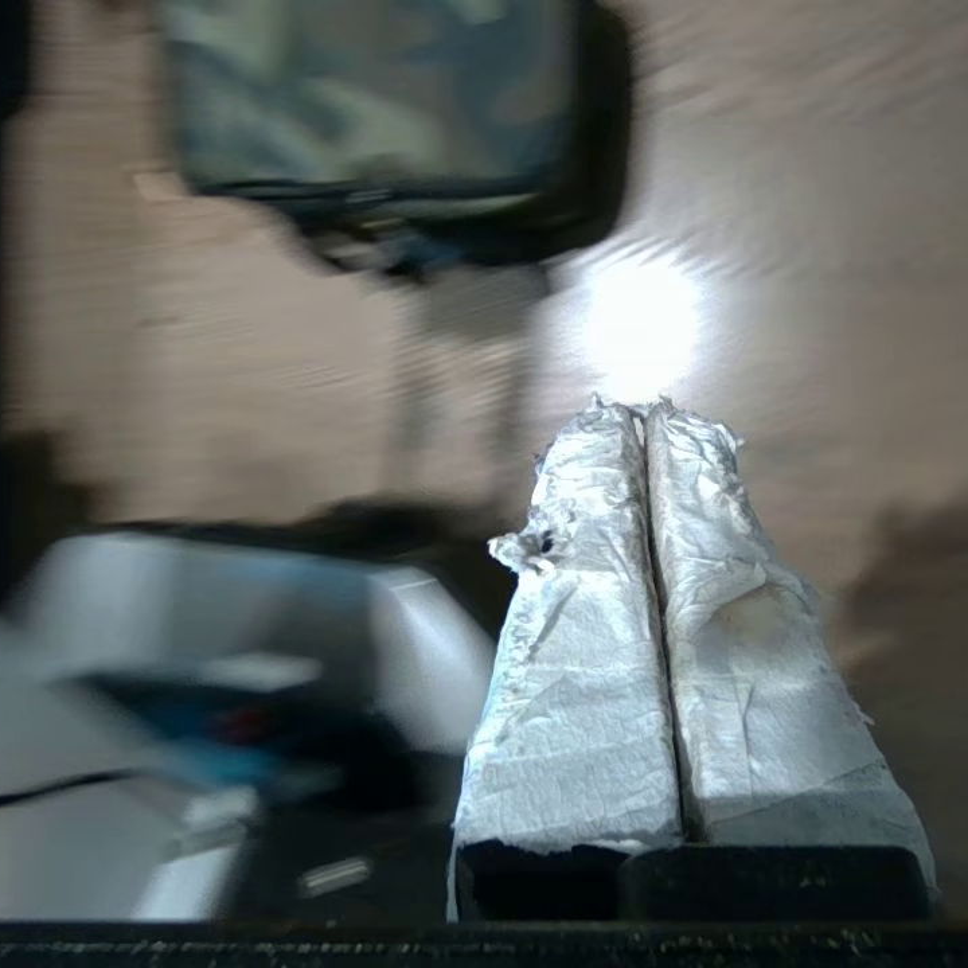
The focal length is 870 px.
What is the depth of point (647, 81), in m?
0.727
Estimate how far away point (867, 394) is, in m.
0.719
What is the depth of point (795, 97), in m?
0.707
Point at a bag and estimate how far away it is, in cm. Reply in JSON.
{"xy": [374, 93], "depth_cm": 60.4}
